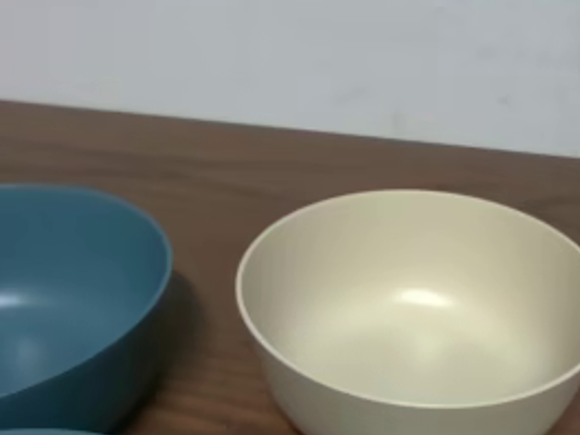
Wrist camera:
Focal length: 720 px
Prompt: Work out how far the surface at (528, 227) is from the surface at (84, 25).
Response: 0.444 m

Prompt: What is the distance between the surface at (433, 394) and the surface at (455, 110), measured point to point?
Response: 0.316 m

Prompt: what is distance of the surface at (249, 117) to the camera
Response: 0.648 m

